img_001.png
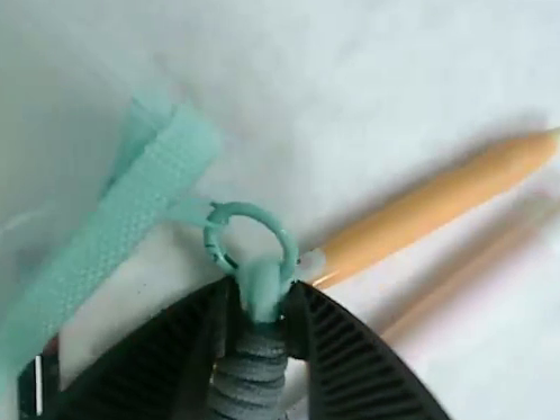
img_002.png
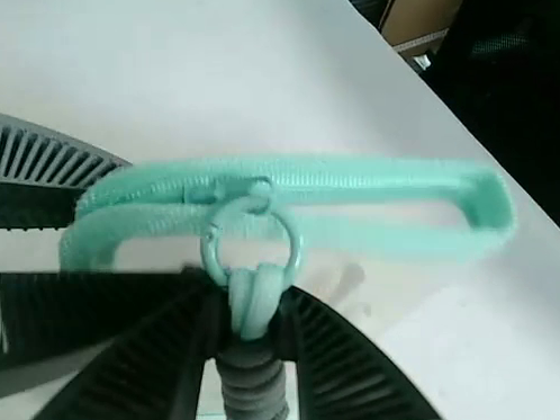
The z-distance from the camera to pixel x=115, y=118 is 14 inches.
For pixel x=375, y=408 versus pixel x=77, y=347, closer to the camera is pixel x=375, y=408.
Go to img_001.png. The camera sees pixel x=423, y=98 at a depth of 5 inches.
